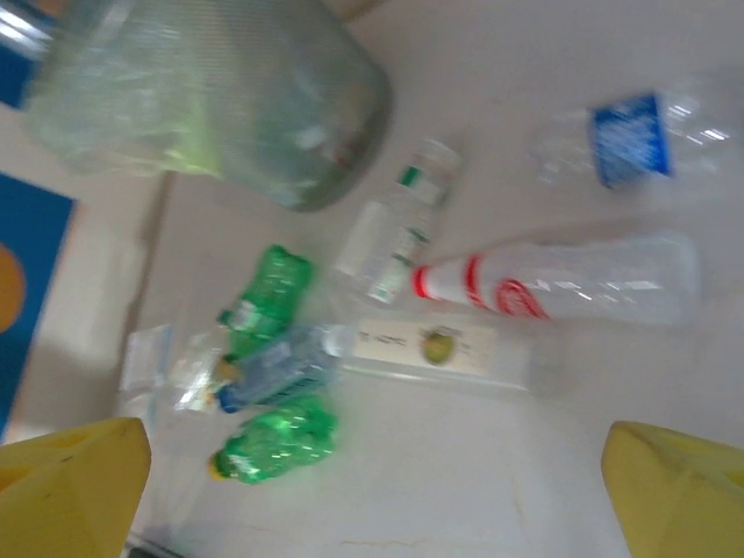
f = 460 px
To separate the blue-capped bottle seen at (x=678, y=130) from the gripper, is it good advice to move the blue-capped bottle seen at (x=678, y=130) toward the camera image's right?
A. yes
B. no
A
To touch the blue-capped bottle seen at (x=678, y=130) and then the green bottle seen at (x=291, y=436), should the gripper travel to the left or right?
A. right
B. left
B
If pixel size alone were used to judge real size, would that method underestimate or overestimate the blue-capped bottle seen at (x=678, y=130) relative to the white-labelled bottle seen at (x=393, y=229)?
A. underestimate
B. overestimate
B
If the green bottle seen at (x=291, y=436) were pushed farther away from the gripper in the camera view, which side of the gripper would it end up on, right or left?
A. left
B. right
A
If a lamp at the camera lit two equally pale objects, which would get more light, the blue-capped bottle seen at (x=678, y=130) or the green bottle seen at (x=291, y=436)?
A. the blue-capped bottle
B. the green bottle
A
